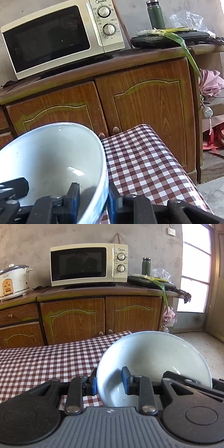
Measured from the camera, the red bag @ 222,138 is 97 cm away.
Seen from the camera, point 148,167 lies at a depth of 50 cm.
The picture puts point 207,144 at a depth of 100 cm.
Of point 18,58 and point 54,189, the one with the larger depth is point 18,58.
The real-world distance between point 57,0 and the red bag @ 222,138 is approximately 118 cm.
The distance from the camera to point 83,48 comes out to 74 cm.
